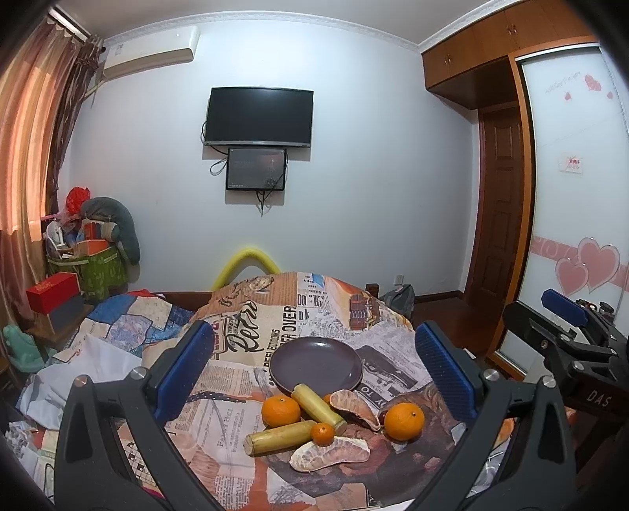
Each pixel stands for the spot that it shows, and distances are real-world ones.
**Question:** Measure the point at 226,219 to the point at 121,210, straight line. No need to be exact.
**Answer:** About 79 cm.

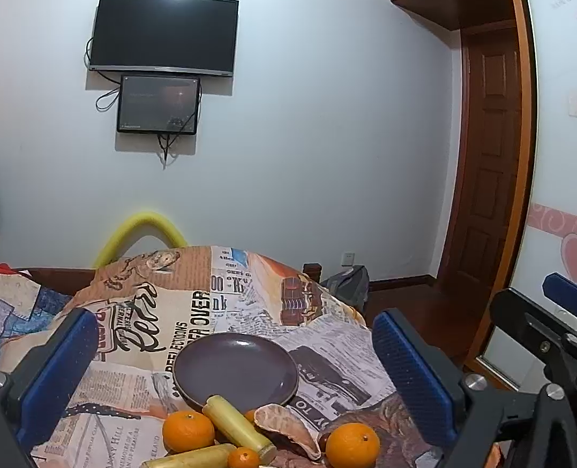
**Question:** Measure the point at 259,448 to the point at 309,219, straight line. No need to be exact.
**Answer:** About 169 cm.

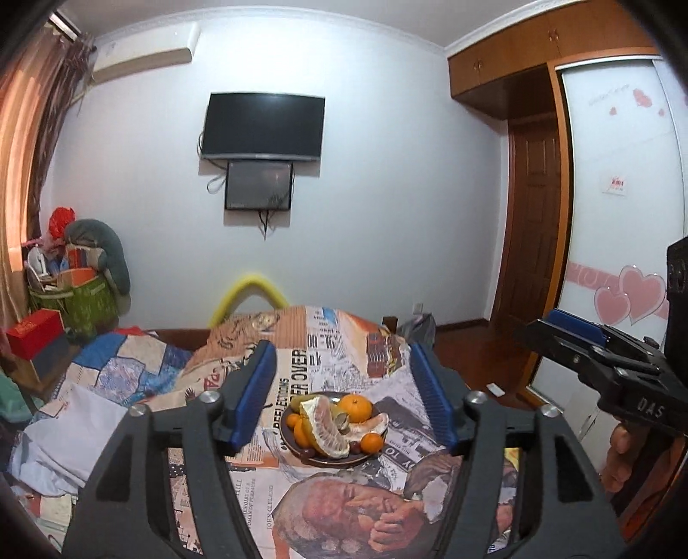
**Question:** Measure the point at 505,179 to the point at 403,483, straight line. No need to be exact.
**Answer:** About 251 cm.

